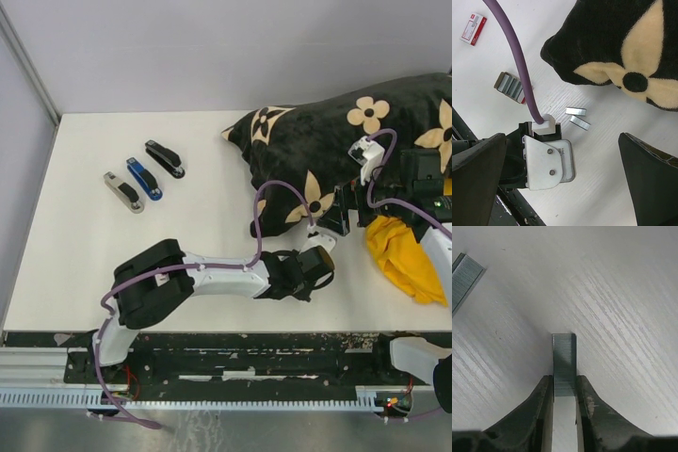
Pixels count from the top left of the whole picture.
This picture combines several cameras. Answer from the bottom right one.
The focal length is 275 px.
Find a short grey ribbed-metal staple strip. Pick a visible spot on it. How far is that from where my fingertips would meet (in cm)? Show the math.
Where the fingertips would meet: pixel (565, 381), depth ≈ 14.9 cm
Short grey ribbed-metal staple strip: pixel (564, 355), depth ≈ 14.9 cm
Forward = object depth - fingertip depth = 14.9 - 14.9 = 0.0 cm
Right of the fingertips ≈ 0.0 cm
Down from the fingertips ≈ -1.4 cm
Distance = √(forward² + right² + down²) = √(0.0² + 0.0² + (-1.4)²) = 1.4 cm
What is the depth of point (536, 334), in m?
0.146
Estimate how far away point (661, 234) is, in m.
0.141
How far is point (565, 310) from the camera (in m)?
0.145
